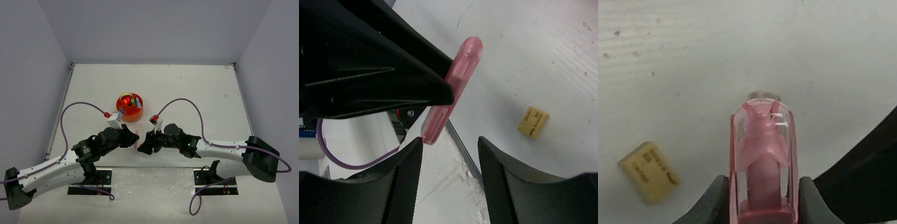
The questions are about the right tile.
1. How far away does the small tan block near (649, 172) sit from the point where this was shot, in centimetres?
Around 25.8 cm.
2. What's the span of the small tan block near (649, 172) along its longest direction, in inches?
It measures roughly 1.3 in.
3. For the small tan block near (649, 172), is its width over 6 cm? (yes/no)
No.
